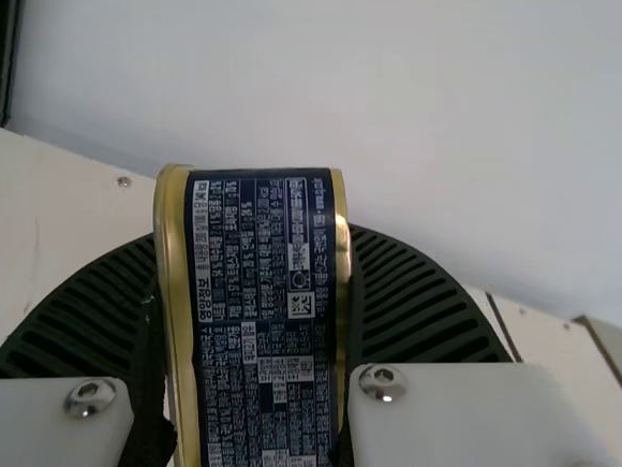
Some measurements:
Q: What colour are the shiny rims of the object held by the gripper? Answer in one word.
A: Gold
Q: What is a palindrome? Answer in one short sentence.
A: A palindrome is a word or phrase that reads the same forwards and backwards.
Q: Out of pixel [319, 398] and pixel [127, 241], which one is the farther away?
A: pixel [127, 241]
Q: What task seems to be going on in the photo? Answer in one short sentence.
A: A gripper seems to be grasping or holding a metal can.
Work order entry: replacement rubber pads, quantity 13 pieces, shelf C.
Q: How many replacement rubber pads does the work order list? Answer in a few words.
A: 13 pieces
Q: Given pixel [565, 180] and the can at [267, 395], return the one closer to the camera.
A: the can at [267, 395]
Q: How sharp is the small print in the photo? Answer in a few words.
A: Slightly blurry and grainy
